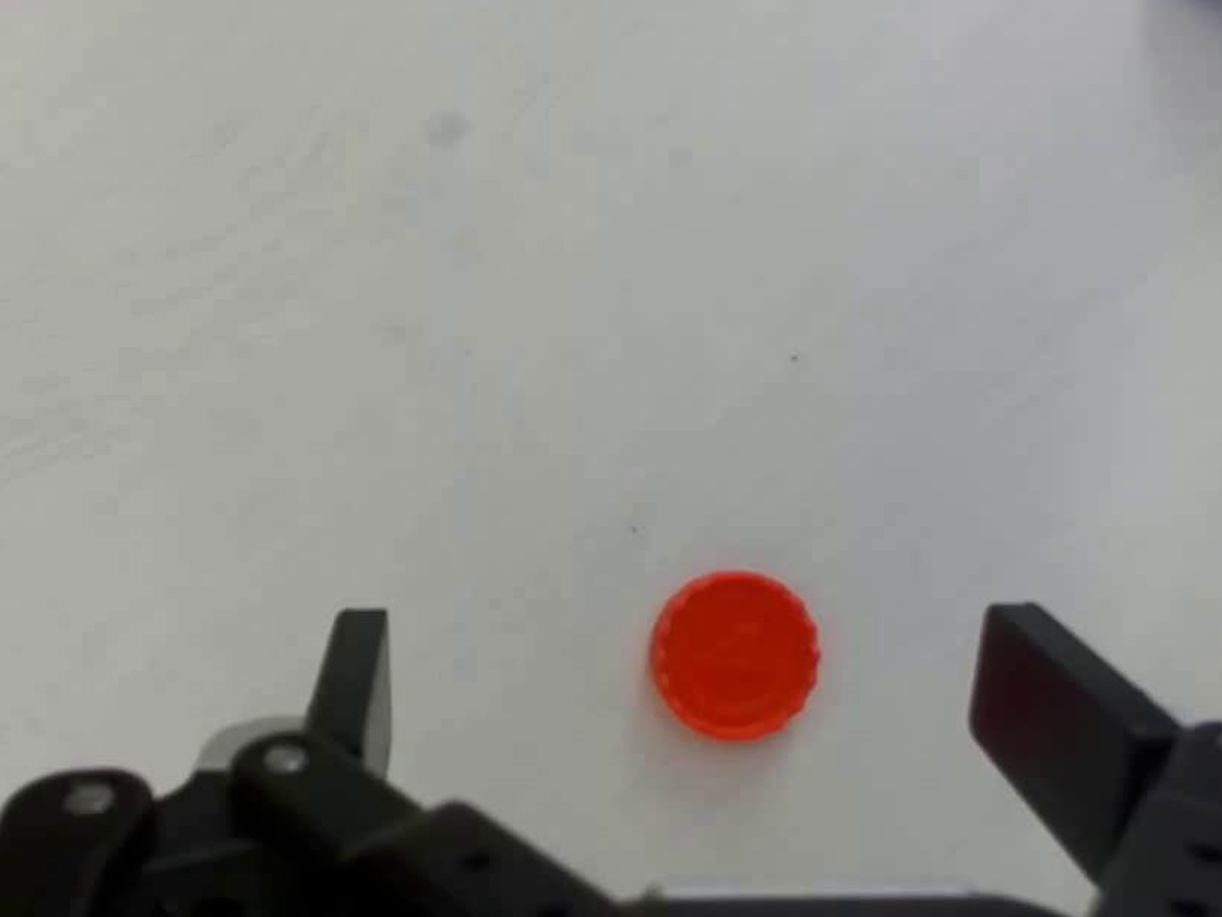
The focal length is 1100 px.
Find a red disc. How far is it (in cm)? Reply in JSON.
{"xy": [733, 639], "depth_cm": 20.6}
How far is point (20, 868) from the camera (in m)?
0.097
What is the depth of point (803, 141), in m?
0.207
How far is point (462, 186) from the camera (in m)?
0.200
